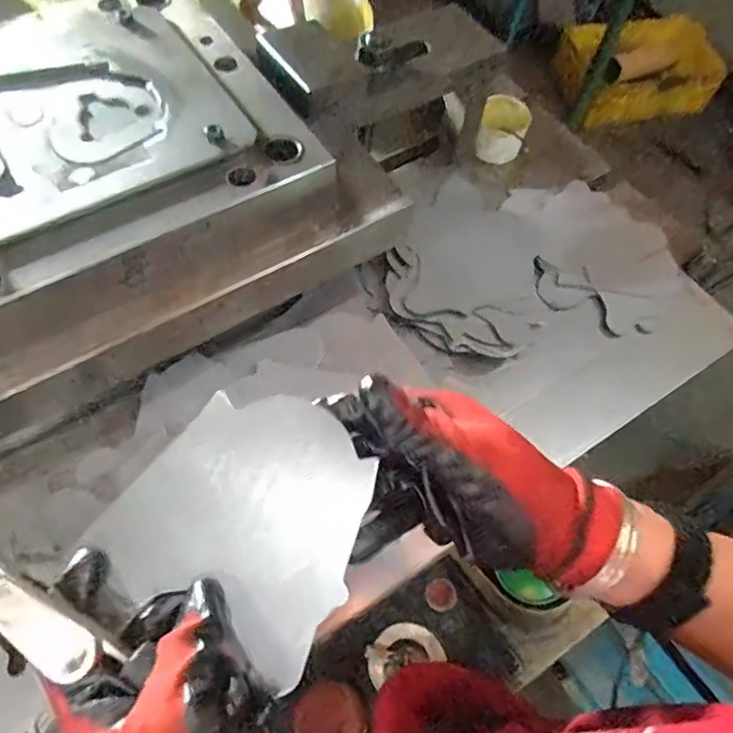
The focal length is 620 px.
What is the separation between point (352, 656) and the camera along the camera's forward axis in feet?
1.781

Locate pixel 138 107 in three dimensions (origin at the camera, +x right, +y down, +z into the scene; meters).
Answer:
(-0.176, -0.200, 0.474)

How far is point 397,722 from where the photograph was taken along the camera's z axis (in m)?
0.430

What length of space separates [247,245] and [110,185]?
4.02 inches

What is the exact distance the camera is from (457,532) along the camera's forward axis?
330 millimetres

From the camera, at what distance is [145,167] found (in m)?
0.445

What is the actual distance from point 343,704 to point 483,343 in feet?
1.105

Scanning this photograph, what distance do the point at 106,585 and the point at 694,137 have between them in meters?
1.403

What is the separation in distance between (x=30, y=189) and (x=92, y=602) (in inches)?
11.27

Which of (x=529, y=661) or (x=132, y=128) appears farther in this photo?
(x=529, y=661)

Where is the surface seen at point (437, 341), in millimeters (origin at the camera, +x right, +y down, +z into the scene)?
(68, -24, 585)

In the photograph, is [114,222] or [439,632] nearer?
[114,222]

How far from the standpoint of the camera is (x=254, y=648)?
11.84 inches

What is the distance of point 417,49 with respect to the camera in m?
0.645

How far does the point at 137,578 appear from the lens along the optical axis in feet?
1.020

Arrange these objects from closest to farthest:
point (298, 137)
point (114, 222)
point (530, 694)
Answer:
point (114, 222), point (298, 137), point (530, 694)

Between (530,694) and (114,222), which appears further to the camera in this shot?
(530,694)

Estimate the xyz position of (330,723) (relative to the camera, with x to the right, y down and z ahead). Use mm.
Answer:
(-30, 292, 504)

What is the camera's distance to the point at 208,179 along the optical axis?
0.447 m

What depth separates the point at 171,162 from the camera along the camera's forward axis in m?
0.447

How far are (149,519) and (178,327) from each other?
0.265m

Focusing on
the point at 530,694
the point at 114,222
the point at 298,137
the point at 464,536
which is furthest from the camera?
the point at 530,694

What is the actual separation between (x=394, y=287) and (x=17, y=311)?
32.5 cm
